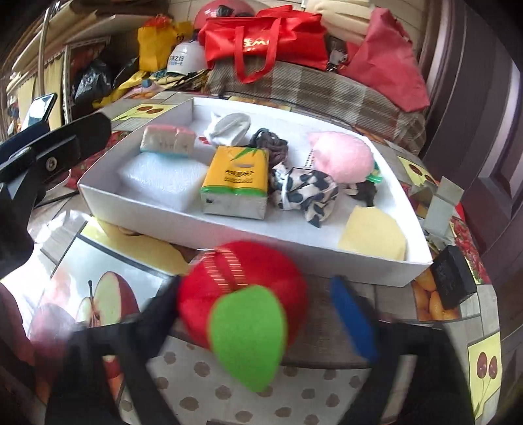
**In a depth map where nearer surfaces are rendered brighter, which of the white sock near (229, 126) or the green leaf near (242, 301) would appear brighter?**
The green leaf.

**The white sock near (229, 126) is not as close as the yellow sponge near (372, 234) to which side edge of the photo, right or left?**
Right.

**If a divider were set up midway between the yellow sponge near (372, 234) and the green leaf near (242, 301), which compartment would the green leaf near (242, 301) end up in, from the camera's view: left or right?**
Left.

**In standard image pixel coordinates, would the check x(the white sock near (229, 126)) < x(the pink plush ball near (343, 155)) pass?**
Yes.

**Is a right pan the correct fix for the pink plush ball near (343, 155) being off-centre?**
Yes.

